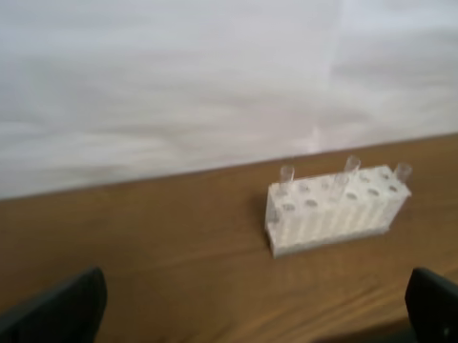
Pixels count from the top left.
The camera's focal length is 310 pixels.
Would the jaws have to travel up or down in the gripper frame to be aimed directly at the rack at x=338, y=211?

Go down.

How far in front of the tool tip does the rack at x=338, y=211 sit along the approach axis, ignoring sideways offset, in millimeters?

Around 258 millimeters to go.

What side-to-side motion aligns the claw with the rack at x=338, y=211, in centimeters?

9.8 centimeters to the right.

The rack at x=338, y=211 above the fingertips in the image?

Yes.

